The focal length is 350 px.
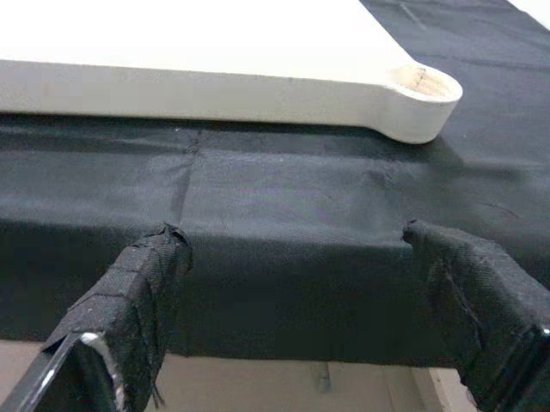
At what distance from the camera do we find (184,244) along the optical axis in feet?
0.317

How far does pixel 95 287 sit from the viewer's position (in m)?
0.070

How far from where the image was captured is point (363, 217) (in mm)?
192

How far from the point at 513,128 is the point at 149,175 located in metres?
0.263

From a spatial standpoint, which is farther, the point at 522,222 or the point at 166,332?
the point at 522,222

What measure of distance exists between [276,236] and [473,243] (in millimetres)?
112

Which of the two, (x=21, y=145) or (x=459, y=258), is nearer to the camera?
(x=459, y=258)

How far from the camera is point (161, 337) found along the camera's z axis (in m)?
0.079

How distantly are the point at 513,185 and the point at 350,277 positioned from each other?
12.5cm

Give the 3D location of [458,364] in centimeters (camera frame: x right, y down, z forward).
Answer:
(4.0, 3.5, 7.6)

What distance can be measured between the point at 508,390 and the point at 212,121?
21.4cm

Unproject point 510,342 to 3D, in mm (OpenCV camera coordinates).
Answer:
(43, 25, 63)

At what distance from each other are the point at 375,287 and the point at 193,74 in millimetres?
164

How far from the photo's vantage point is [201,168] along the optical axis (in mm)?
210

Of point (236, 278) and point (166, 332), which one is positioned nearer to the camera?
point (166, 332)

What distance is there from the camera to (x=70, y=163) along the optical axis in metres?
0.205

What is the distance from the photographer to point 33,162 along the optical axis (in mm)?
202

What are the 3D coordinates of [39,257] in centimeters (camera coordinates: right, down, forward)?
(-12.6, 2.8, 18.5)

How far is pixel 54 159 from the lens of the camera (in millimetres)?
206

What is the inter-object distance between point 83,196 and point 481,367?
192 mm

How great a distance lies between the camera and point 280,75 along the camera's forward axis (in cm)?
21.5
